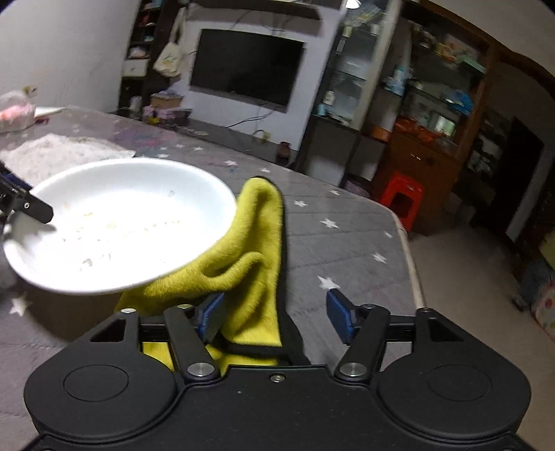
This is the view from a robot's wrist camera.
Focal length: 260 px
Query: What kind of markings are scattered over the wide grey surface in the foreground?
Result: Small pale star- or flower-like shapes
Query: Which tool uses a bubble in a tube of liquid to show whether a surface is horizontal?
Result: A spirit level
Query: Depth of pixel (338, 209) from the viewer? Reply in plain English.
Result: By my estimate, pixel (338, 209) is 42.1 cm from the camera.
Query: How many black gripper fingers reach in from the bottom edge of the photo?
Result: Two
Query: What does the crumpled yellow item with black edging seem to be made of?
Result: It seems to be made of soft fabric.
